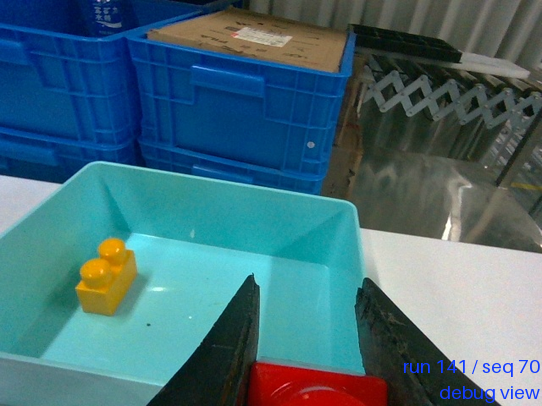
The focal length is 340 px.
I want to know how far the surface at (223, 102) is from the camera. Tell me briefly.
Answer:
Maybe 49.1 cm.
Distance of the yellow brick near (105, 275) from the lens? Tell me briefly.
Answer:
31.8 cm.
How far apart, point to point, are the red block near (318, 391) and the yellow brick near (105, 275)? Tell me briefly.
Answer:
My estimate is 30.4 cm.
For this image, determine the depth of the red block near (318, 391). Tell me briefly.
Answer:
I'd estimate 6.7 cm.
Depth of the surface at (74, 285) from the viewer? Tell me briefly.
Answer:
Roughly 36.3 cm.
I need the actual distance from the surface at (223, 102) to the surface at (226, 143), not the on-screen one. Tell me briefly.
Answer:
Just about 6.6 cm.
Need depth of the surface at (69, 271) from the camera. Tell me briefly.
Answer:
Looks like 36.7 cm.
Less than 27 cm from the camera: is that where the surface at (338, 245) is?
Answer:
no
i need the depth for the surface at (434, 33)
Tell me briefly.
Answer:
The camera is 172.6 cm from the surface at (434, 33).
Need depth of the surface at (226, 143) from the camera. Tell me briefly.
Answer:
53.3 cm, roughly.
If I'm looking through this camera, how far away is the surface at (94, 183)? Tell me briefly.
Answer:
I'd estimate 39.5 cm.
